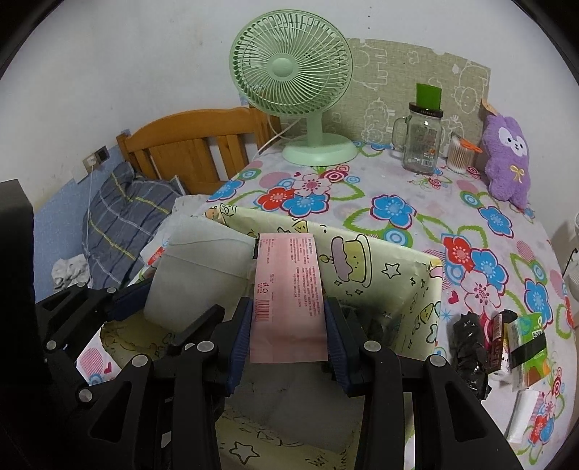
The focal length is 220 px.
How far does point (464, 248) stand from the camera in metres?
0.239

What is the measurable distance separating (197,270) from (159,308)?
0.131 feet

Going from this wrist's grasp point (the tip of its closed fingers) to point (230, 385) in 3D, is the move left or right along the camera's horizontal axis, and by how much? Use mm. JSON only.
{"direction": "left", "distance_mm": 21}

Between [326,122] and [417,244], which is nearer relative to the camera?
[417,244]

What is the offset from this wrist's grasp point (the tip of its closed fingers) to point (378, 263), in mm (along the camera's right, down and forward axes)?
(62, -26, 16)

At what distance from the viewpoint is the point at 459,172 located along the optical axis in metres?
0.378

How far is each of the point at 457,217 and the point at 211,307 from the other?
0.369 metres

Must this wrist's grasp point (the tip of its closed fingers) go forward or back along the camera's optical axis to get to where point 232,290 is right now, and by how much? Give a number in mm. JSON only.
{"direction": "forward", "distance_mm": 20}

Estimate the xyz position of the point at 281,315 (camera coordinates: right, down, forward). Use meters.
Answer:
(-0.003, 0.035, 0.111)

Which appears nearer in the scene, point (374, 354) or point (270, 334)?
point (374, 354)

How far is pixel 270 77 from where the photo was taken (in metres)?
0.284

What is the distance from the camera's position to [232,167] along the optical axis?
0.731m

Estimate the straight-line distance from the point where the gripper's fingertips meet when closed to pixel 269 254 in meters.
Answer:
0.037

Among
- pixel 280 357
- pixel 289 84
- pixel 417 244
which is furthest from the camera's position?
pixel 289 84

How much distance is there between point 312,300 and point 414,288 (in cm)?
7.9

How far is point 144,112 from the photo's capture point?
700 mm

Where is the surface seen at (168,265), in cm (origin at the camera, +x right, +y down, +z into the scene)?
(-8.2, 1.2, 13.9)

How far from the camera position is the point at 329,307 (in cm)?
10.8

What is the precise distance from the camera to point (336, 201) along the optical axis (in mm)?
341

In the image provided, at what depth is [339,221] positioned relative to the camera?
1.007 ft

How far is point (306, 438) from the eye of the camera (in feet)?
0.419

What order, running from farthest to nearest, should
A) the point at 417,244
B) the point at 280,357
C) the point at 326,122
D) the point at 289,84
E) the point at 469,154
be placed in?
the point at 326,122
the point at 469,154
the point at 289,84
the point at 417,244
the point at 280,357

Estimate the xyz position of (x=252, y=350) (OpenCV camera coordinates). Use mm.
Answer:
(-18, 52, 104)

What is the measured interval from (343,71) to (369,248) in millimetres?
308

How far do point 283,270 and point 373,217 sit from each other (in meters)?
0.220

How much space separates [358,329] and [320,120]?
0.459 metres
